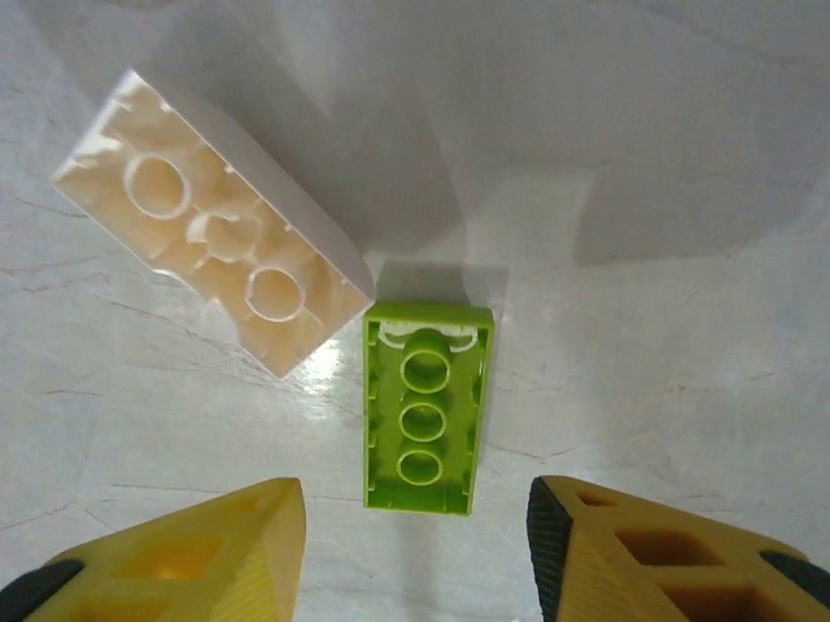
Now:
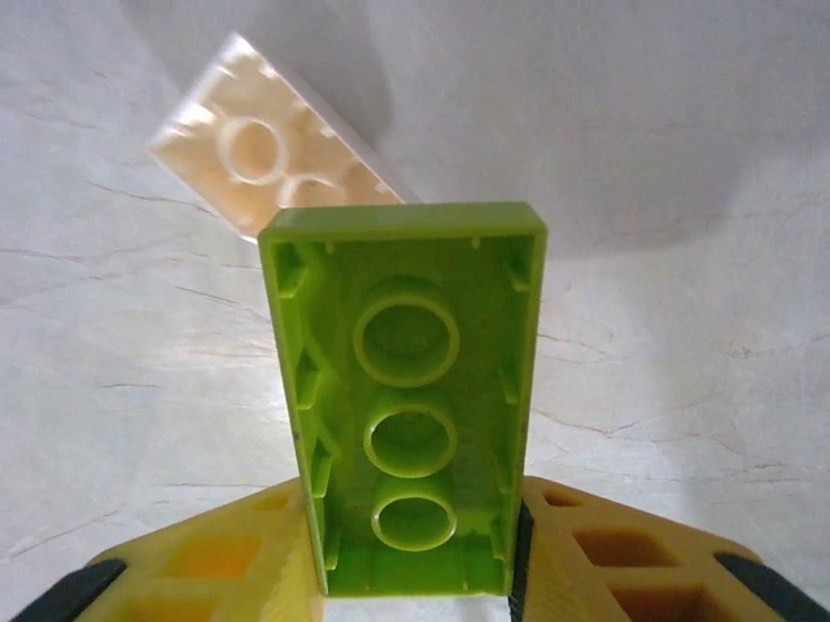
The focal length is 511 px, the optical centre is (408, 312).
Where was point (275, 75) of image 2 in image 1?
[173, 112]
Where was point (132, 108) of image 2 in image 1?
[51, 125]
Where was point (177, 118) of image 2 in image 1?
[77, 149]
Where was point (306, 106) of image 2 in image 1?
[207, 145]
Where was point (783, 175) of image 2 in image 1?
[722, 216]
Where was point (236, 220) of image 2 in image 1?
[144, 253]
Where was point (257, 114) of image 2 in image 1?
[158, 149]
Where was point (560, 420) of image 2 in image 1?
[493, 444]
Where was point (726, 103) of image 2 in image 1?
[663, 140]
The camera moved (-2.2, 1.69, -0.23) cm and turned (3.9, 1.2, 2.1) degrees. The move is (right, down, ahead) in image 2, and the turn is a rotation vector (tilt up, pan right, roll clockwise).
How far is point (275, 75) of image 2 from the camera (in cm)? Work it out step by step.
Match in image 1: (173, 112)
Lens distortion: small
With the camera's turn undone = (173, 112) rotated by (-3.9, -1.2, -2.1) degrees = (159, 158)
Shift in x = 159 - 275 = -116 px
Pixels from centre = 159 - 408 = -249 px
Depth = (focal length · move right - pixels from centre · move ahead) / shift = (511 · (-2.2) - (-249) · (-0.23)) / (-116) = (-1124.2 - 57.27) / (-116) = -1181.47 / (-116) = 10.2 cm
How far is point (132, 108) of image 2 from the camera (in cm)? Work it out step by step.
Match in image 1: (51, 125)
Lens distortion: small
With the camera's turn undone = (51, 125) rotated by (-3.9, -1.2, -2.1) degrees = (37, 174)
Shift in x = 37 - 132 = -95 px
Pixels from centre = 37 - 408 = -371 px
Depth = (focal length · move right - pixels from centre · move ahead) / shift = (511 · (-2.2) - (-371) · (-0.23)) / (-95) = (-1124.2 - 85.33) / (-95) = -1209.53 / (-95) = 12.7 cm
